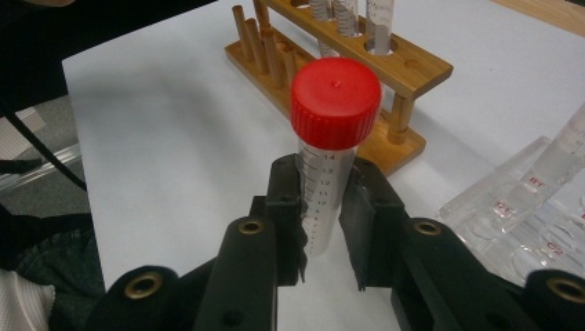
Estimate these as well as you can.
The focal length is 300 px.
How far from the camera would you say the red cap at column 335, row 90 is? 54mm
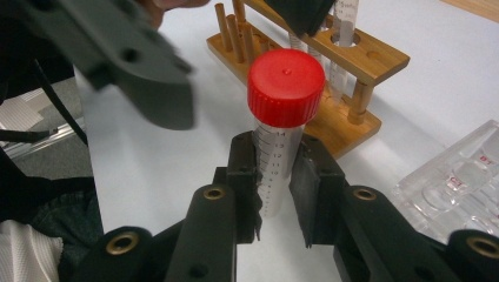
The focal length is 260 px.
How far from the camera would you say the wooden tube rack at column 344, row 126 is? 237mm
